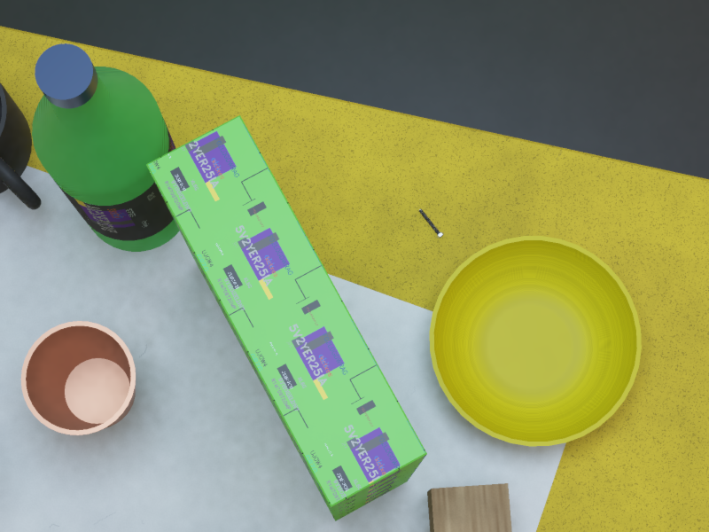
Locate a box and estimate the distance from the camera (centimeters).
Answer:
[288,317], 84.3 centimeters

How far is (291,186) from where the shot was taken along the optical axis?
1.153 m

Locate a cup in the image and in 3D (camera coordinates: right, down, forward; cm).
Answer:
(79, 379), at (-18.6, 7.7, 112.5)

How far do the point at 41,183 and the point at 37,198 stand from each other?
0.059 metres

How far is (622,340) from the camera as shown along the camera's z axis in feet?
3.646

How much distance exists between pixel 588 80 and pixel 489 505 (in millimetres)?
1160

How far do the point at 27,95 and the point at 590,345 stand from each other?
1.406 ft

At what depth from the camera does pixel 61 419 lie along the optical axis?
42.28 inches

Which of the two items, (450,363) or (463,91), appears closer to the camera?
(450,363)

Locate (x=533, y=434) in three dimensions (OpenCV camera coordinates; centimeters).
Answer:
(11.8, 11.2, 109.7)

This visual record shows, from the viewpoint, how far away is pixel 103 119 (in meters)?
0.909

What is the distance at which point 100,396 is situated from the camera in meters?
1.123

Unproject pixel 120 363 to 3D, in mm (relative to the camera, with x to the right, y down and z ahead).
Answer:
(-157, 65, 1113)

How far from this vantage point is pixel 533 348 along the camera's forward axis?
3.705 feet

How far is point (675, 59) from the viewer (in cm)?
213.7

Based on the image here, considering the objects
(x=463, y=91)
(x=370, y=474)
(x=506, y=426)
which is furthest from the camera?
(x=463, y=91)

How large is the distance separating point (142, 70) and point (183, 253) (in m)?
0.134

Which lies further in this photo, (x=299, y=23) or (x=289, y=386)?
(x=299, y=23)

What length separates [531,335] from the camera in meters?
1.131
